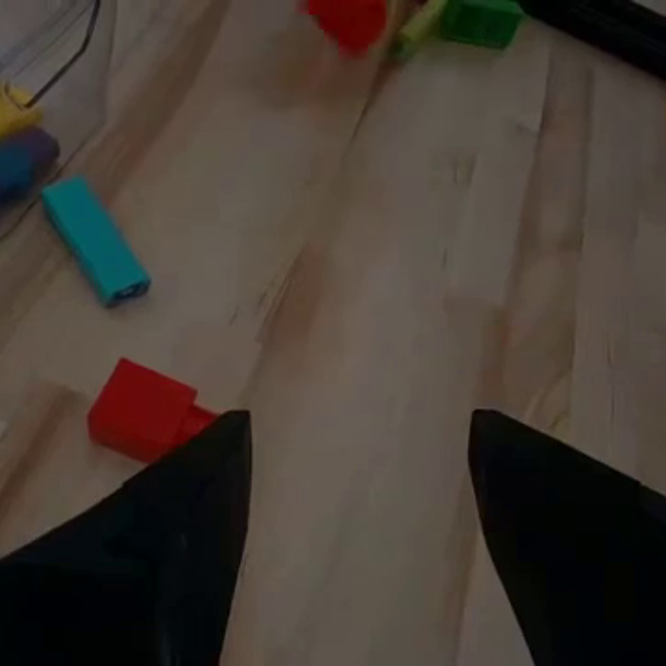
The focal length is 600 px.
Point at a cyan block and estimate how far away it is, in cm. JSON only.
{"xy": [97, 243], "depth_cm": 31.3}
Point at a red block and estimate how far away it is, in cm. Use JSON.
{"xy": [139, 407], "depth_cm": 26.0}
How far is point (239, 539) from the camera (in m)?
0.095
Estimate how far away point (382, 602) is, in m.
0.280
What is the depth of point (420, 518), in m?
0.304
